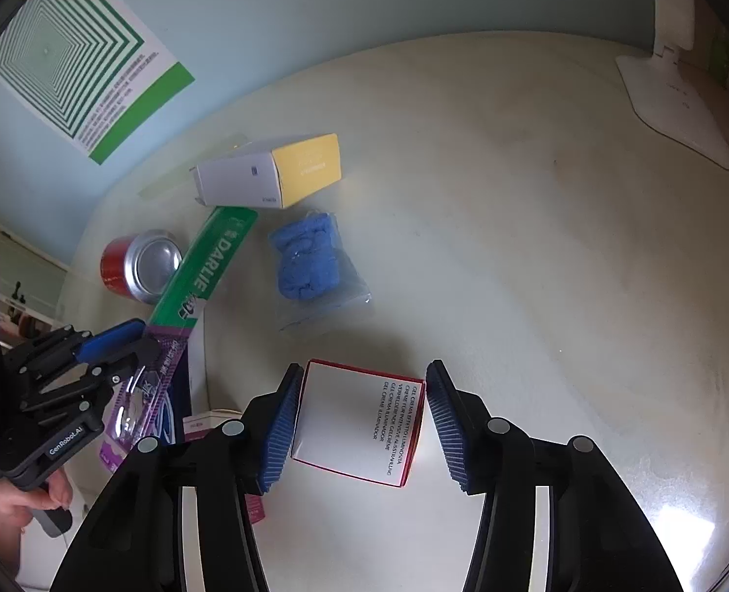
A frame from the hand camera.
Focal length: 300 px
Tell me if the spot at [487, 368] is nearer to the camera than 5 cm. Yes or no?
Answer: No.
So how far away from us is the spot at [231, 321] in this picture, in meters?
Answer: 0.194
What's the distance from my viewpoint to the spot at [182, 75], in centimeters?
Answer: 32.0
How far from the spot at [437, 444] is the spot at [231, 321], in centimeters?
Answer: 15.3
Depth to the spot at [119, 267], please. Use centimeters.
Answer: 19.5
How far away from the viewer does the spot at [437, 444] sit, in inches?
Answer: 4.8
